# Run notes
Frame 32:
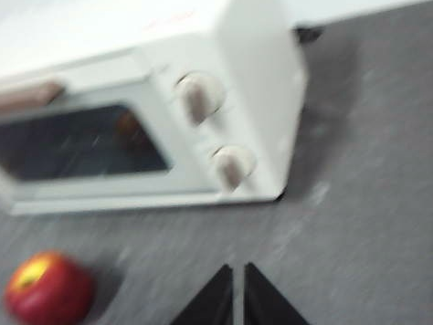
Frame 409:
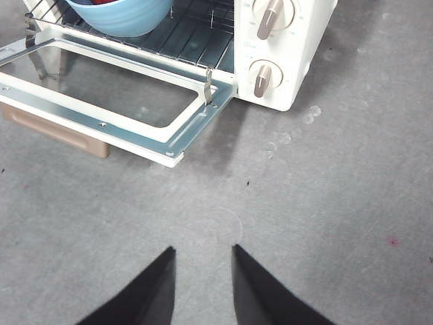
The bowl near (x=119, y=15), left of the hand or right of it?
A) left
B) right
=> A
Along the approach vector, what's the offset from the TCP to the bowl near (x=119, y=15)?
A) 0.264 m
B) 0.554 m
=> A
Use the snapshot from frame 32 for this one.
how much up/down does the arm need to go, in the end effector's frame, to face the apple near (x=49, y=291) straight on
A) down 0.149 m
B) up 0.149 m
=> A
